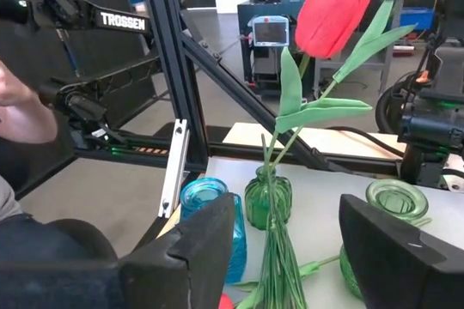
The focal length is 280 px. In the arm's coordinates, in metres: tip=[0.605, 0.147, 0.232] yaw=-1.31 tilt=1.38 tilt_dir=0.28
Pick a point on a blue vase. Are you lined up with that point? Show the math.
Blue vase: pixel (239, 244)
Where the gripper would land, going straight down: below the picture
Gap right in the picture ≈ -0.048 m
Gap up in the picture ≈ 0.100 m
Picture right, in the arm's axes = (cos(yaw), sin(yaw)) = (cos(-1.31), sin(-1.31)) = (0.258, -0.966)
Picture up, in the arm's axes = (-sin(yaw), cos(yaw)) = (0.966, 0.258)
Move = gap right × picture right + gap up × picture up = -0.048 × (0.258, -0.966) + 0.100 × (0.966, 0.258) = (0.084, 0.072) m
Target = tip + move = (0.605, 0.147) + (0.084, 0.072) = (0.689, 0.219) m
Distance to move = √(0.084² + 0.072²) = 0.111 m
Lined up (within 0.02 m)? 0.111 ≥ 0.02, so no
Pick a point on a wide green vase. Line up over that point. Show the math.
Wide green vase: pixel (396, 200)
Where the gripper would land, going straight down: below the picture
Gap right in the picture ≈ 0.097 m
Gap up in the picture ≈ 0.103 m
Picture right, in the arm's axes = (cos(yaw), sin(yaw)) = (cos(-1.31), sin(-1.31)) = (0.258, -0.966)
Picture up, in the arm's axes = (-sin(yaw), cos(yaw)) = (0.966, 0.258)
Move = gap right × picture right + gap up × picture up = 0.097 × (0.258, -0.966) + 0.103 × (0.966, 0.258) = (0.125, -0.067) m
Target = tip + move = (0.605, 0.147) + (0.125, -0.067) = (0.730, 0.080) m
Distance to move = √(0.125² + (-0.067)²) = 0.142 m
Lined up before the move (within 0.02 m)? 0.142 ≥ 0.02, so no
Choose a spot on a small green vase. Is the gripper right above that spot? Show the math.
Small green vase: pixel (265, 198)
Where the gripper would land, going straight down: below the picture
Gap right in the picture ≈ -0.025 m
Gap up in the picture ≈ 0.196 m
Picture right, in the arm's axes = (cos(yaw), sin(yaw)) = (cos(-1.31), sin(-1.31)) = (0.258, -0.966)
Picture up, in the arm's axes = (-sin(yaw), cos(yaw)) = (0.966, 0.258)
Move = gap right × picture right + gap up × picture up = -0.025 × (0.258, -0.966) + 0.196 × (0.966, 0.258) = (0.183, 0.075) m
Target = tip + move = (0.605, 0.147) + (0.183, 0.075) = (0.788, 0.222) m
Distance to move = √(0.183² + 0.075²) = 0.198 m
Lined up (within 0.02 m)? 0.198 ≥ 0.02, so no
